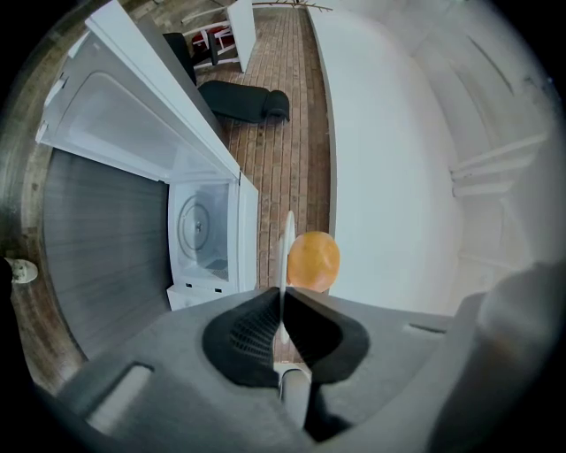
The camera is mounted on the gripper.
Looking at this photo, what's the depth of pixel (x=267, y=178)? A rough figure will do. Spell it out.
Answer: eighty-two centimetres
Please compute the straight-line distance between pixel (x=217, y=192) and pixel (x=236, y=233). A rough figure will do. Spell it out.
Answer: thirty-three centimetres
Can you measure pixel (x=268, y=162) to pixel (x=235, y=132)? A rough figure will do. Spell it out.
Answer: thirty-four centimetres
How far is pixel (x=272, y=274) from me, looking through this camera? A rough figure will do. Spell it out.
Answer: eighty-five centimetres
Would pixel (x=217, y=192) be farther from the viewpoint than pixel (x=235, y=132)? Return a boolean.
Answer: false
